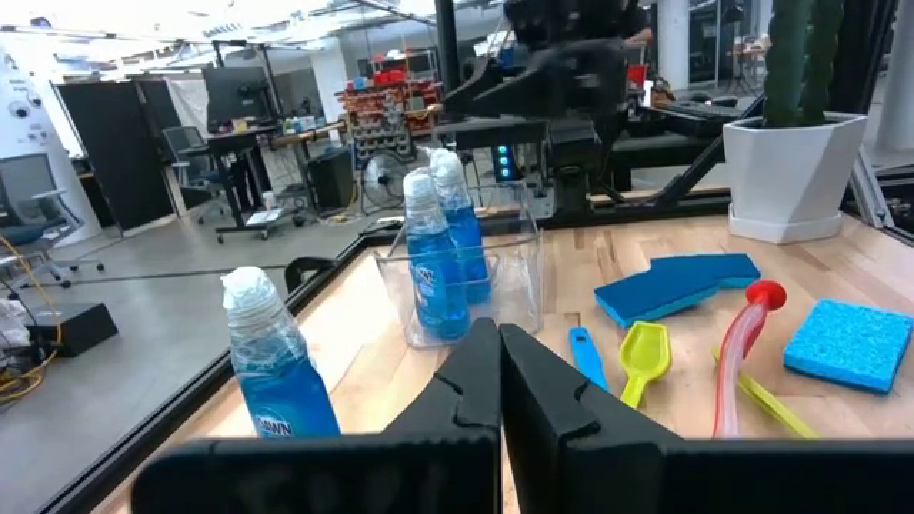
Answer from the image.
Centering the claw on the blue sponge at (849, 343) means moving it 27.6 cm right and 11.6 cm down.
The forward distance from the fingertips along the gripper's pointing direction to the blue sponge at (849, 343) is 20.2 cm.
